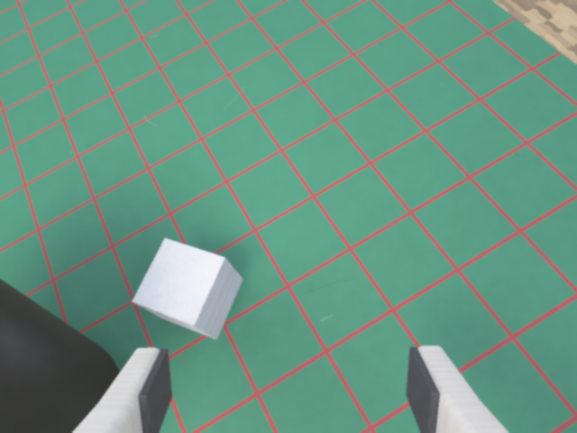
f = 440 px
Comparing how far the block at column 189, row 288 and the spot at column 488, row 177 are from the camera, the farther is the spot at column 488, row 177.
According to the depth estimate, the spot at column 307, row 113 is 0.234 metres from the camera.
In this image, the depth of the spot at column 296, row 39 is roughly 0.259 metres.
